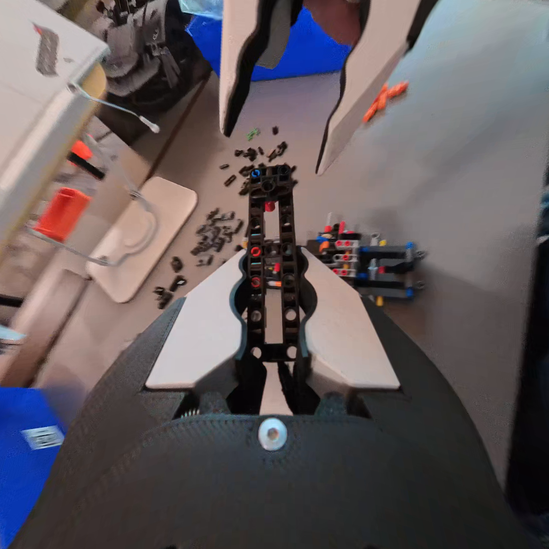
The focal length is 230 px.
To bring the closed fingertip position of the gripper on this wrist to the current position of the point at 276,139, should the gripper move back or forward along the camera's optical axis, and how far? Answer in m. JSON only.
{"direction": "forward", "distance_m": 0.224}

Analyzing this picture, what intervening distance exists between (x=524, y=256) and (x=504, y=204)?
0.055 m

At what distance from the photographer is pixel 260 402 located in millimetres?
203

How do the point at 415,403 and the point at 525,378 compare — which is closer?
the point at 415,403

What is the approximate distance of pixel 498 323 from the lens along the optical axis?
0.192 m

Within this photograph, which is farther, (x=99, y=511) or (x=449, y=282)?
(x=449, y=282)

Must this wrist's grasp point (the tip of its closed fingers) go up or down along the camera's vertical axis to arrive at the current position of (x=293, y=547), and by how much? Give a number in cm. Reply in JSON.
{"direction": "down", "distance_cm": 5.8}

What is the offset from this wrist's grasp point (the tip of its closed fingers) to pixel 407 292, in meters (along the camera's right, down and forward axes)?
(0.120, 0.032, 0.057)

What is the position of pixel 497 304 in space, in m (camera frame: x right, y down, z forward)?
(0.190, 0.026, 0.196)

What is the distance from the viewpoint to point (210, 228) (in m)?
0.358

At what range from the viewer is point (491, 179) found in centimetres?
23.3

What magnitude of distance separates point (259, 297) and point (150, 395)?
0.058 metres

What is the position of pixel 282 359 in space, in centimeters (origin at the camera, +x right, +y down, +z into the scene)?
(0.3, 3.6, 9.8)

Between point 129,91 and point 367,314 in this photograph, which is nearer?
point 367,314

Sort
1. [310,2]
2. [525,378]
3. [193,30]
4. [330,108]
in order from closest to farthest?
[310,2] → [525,378] → [330,108] → [193,30]

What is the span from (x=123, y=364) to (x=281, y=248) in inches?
3.04

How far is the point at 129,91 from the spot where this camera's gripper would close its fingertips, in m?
0.595

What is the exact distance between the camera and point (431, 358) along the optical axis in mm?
201

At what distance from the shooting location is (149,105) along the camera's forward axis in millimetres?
526

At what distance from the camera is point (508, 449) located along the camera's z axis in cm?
16.7

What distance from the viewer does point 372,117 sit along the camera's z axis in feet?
1.041

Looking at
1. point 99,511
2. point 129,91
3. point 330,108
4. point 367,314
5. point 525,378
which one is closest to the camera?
point 99,511

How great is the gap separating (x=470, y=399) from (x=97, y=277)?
1.769 feet

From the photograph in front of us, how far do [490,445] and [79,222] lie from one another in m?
0.738

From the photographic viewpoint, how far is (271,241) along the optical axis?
26.8cm

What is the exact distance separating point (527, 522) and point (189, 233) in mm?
441

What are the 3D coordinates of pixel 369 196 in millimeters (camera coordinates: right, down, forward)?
(115, -94, 277)
